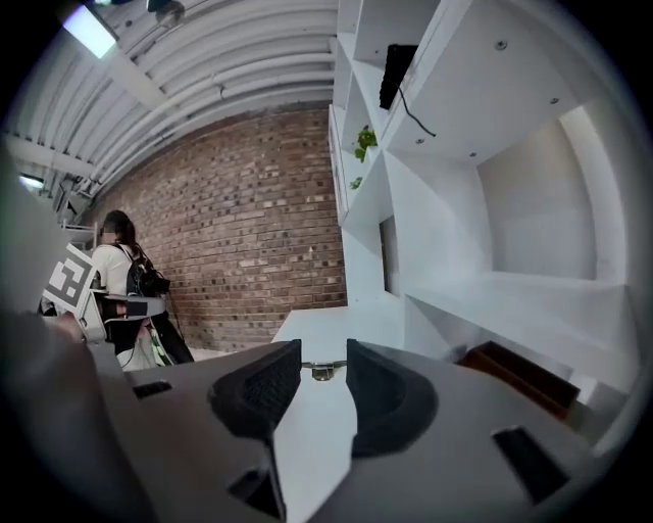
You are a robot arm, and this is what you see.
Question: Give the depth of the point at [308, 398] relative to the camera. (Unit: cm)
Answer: Roughly 28.2 centimeters.

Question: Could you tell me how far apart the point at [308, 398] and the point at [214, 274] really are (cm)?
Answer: The distance is about 112.5 centimeters.

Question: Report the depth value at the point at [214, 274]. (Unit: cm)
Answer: Depth: 103.3 centimeters.

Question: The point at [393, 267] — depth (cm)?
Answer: Roughly 87.9 centimeters.

